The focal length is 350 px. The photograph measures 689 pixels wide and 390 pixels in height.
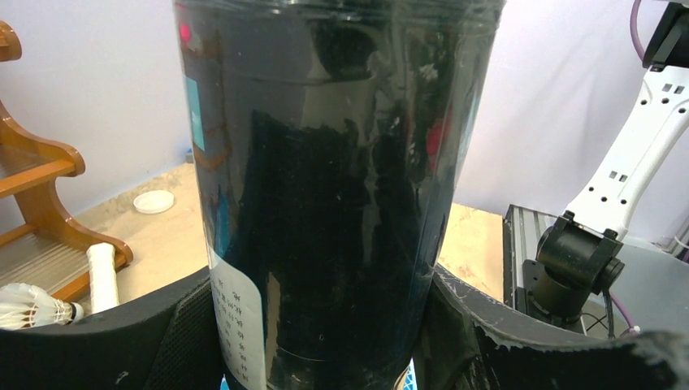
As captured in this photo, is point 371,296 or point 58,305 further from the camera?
point 58,305

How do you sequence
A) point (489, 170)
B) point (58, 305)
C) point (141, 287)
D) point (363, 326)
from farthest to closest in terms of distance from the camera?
point (489, 170) → point (141, 287) → point (58, 305) → point (363, 326)

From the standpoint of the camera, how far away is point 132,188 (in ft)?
2.230

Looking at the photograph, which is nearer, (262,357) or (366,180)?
(366,180)

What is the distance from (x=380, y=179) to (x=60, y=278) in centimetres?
55.7

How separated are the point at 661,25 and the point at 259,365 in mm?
524

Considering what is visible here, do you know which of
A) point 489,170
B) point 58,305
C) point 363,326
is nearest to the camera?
point 363,326

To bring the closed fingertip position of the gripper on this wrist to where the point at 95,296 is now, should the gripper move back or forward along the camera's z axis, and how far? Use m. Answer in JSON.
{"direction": "forward", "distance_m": 0.251}

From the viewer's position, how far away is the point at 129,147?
0.666 metres

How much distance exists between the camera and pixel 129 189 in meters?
0.675

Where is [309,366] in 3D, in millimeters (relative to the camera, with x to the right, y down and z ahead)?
(-10, 42, 87)

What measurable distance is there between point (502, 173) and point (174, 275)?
2.080ft

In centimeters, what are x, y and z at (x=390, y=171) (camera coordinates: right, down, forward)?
(0.8, -0.5, 6.7)

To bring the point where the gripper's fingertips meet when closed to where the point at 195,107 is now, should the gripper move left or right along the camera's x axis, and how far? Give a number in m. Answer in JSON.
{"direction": "left", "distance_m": 0.023}

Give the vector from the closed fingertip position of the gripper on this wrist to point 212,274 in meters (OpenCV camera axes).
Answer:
(-0.028, -0.005, -0.057)

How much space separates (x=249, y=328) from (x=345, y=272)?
3.1cm

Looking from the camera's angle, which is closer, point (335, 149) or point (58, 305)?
point (335, 149)

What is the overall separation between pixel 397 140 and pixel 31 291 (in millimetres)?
460

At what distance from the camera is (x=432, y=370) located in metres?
0.102

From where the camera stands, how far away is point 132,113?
0.653 m

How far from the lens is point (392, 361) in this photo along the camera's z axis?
9.5 centimetres

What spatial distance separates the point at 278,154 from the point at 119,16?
703 mm

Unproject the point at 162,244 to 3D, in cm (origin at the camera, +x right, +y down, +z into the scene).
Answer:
(-29.5, 7.3, 54.6)

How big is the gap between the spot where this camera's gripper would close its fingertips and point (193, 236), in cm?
49.3

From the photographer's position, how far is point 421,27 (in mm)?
57

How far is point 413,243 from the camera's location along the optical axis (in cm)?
7.9

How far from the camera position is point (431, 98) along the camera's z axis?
64mm
